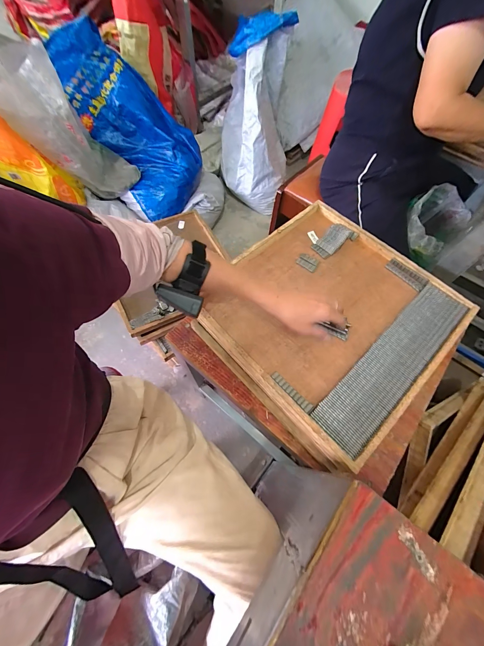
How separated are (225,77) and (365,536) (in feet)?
7.237

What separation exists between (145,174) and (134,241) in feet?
3.755

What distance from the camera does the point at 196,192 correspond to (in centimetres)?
125.6

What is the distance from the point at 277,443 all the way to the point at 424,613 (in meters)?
0.577

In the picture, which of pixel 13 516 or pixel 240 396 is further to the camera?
pixel 240 396

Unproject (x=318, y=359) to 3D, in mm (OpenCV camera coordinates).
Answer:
(136, 65, 467)

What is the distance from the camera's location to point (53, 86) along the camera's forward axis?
88.1 centimetres

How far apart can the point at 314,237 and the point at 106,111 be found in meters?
1.210

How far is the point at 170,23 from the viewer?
150.4 cm

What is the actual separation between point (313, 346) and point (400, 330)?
0.167 meters

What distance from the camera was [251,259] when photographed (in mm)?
561

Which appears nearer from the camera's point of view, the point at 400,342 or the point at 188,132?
the point at 400,342

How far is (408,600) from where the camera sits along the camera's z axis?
0.225 metres

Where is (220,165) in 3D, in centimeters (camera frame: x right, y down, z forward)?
(-12.1, -88.1, 147.5)

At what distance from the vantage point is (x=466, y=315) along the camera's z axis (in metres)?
0.489

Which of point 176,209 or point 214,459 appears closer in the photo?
point 214,459

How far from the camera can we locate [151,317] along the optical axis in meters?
0.825

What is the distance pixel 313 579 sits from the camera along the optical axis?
23.1cm

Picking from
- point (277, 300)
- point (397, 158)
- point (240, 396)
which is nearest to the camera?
point (277, 300)

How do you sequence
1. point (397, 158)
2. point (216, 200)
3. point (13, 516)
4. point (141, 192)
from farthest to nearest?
point (216, 200)
point (141, 192)
point (397, 158)
point (13, 516)

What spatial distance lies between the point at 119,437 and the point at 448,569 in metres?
0.402

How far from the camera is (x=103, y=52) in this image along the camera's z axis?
1121 mm

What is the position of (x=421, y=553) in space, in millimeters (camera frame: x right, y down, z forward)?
(163, 208, 239)
